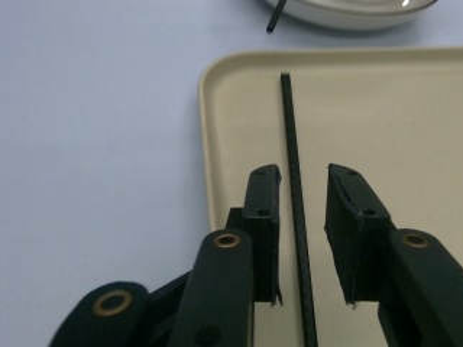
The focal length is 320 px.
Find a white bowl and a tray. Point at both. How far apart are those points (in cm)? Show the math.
White bowl: at (347, 15), depth ≈ 22.0 cm
Tray: at (447, 120), depth ≈ 20.4 cm
Difference in the image plane ≈ 9.9 cm
Depth difference = 22.0 - 20.4 = 1.6 cm
Straight-line distance = √(difference in the image plane² + depth difference²) = √(9.9² + 1.6²) = 10.0 cm
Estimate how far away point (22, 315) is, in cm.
11.9
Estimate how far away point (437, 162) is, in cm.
18.3
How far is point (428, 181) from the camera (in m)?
0.17
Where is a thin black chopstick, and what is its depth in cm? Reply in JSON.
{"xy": [306, 291], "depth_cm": 13.2}
